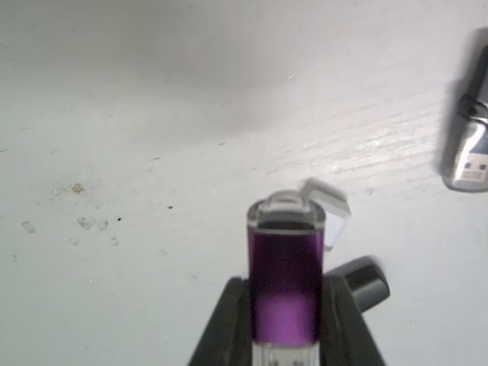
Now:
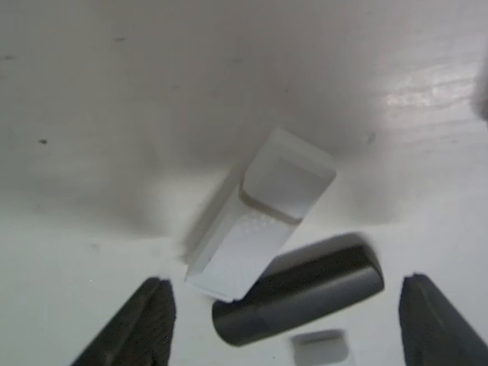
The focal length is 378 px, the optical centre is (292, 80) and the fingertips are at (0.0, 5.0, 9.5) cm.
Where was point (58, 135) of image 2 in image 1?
[179, 202]
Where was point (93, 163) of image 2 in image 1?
[200, 219]
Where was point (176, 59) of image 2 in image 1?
[254, 153]
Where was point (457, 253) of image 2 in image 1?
[438, 266]
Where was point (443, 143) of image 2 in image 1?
[417, 192]
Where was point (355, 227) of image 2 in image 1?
[367, 252]
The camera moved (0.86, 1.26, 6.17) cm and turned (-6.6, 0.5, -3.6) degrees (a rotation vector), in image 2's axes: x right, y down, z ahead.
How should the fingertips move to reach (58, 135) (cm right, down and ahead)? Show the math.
Same point in image 1: (179, 202)
Lens distortion: small
With the camera's turn undone = (179, 202) rotated by (6.6, -0.5, 3.6) degrees = (173, 149)
Disparity in x = 173 − 58 = 115 px
Pixels from centre = 173 − 292 = -119 px
Depth = (focal length × move right − pixels from centre × move ahead) / disparity = (378 × 0.86 − (-119) × 6.17) / 115 = (325.08 − (-734.23)) / 115 = 1059.31 / 115 = 9.2 cm
Right of the camera = (x − centre x) × depth / focal length = (58 − 292) × 9.2 / 378 = -5.7 cm
Down from the camera = (y − centre y) × depth / focal length = (135 − 80) × 9.2 / 378 = 1.3 cm
Offset = (right, down, depth) − fingertips = (-5.7, 1.3, 9.2) − (0.0, 5.0, 9.5) = (-5.7, -3.7, -0.3) cm
If I closed now, would that point be between the fingertips? no
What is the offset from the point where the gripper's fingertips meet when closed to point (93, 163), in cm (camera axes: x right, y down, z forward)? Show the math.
Same point in image 1: (200, 219)
Lens distortion: small
With the camera's turn undone = (200, 219) rotated by (6.6, -0.5, 3.6) degrees = (193, 166)
Disparity in x = 193 − 93 = 100 px
Pixels from centre = 193 − 292 = -99 px
Depth = (focal length × move right − pixels from centre × move ahead) / disparity = (378 × 0.86 − (-99) × 6.17) / 100 = (325.08 − (-610.83)) / 100 = 935.91 / 100 = 9.4 cm
Right of the camera ≈ -5.0 cm
Down from the camera ≈ 1.9 cm
Offset = (right, down, depth) − fingertips = (-5.0, 1.9, 9.4) − (0.0, 5.0, 9.5) = (-5.0, -3.1, -0.1) cm
If I closed now, would that point be between the fingertips? no
